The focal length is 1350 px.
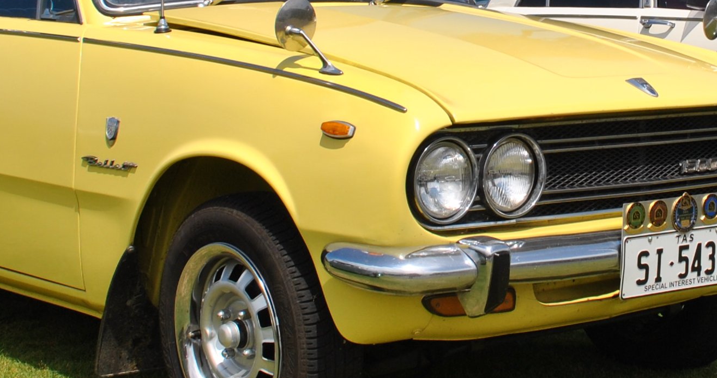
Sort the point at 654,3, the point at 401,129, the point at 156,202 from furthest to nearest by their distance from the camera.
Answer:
the point at 654,3 → the point at 156,202 → the point at 401,129

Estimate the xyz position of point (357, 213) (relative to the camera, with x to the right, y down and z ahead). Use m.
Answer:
(0.00, 0.06, 3.26)

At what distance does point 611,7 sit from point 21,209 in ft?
11.7

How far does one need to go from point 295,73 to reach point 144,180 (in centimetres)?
63

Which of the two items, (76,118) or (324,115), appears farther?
(76,118)

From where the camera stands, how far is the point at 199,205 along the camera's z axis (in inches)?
152

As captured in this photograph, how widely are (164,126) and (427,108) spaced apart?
0.90m

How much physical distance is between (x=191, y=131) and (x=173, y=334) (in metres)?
0.59

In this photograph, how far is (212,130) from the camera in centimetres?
365

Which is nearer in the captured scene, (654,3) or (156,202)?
(156,202)

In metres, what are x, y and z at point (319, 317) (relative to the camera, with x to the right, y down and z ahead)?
(-0.10, 0.32, 3.48)

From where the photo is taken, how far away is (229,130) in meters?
3.60

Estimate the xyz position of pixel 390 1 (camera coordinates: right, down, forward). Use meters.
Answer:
(0.11, -0.63, 4.54)

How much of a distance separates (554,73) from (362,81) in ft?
1.78

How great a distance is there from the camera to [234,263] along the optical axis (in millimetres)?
3744

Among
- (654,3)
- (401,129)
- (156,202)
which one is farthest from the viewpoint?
(654,3)

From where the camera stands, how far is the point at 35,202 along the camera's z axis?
4.28 meters

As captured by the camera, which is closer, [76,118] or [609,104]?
[609,104]

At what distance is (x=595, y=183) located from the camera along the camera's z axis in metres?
3.53

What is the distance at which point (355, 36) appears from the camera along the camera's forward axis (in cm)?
381

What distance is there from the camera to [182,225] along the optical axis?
384 cm

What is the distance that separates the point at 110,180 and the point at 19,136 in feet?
1.54

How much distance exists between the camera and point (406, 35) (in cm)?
384
